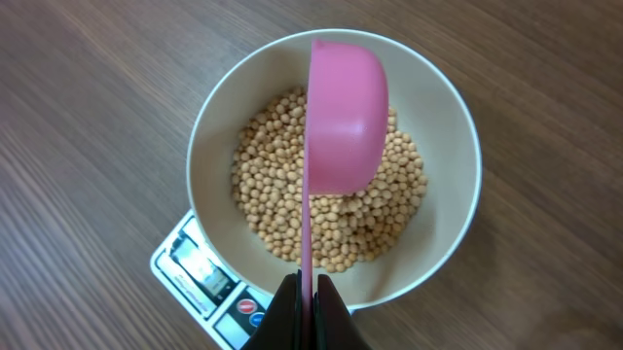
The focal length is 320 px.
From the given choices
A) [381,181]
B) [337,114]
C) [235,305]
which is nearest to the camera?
[337,114]

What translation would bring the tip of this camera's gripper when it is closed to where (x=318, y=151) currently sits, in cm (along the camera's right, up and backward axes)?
(0.4, 4.4, -2.6)

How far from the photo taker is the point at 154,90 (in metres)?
0.324

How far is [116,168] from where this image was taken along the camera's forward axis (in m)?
0.305

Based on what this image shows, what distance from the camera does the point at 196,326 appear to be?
0.859 ft

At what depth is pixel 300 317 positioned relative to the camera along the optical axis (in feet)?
0.237

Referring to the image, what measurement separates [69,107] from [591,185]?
498 millimetres

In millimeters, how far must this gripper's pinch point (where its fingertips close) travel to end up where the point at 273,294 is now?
80

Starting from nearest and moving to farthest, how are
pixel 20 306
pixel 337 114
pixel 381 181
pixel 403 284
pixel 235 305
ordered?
pixel 337 114
pixel 403 284
pixel 381 181
pixel 235 305
pixel 20 306

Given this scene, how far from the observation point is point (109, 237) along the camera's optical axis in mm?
288

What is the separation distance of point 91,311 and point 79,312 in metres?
0.012

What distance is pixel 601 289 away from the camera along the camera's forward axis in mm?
241

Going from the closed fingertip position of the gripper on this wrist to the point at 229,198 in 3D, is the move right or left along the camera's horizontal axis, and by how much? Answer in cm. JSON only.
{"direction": "left", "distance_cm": 5.4}

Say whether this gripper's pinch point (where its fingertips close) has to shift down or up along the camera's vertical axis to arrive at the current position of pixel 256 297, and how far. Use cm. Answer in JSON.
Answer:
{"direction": "down", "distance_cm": 6.1}

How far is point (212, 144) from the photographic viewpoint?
20.7 cm

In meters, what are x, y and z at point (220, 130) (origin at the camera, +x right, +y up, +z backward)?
(-0.059, 0.029, -0.212)

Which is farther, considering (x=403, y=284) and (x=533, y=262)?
(x=533, y=262)

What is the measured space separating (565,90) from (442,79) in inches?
7.30

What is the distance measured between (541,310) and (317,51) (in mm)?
260

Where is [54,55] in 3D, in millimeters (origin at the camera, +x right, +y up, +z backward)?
(-282, 132, -347)

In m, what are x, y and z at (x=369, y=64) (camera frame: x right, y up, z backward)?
(0.025, 0.044, -0.127)

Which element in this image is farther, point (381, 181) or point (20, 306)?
point (20, 306)

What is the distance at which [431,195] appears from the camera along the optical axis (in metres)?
0.210

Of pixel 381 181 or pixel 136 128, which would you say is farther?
pixel 136 128

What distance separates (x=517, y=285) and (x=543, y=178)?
0.305 feet

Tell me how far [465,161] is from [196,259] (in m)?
0.212

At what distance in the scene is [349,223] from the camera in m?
0.217
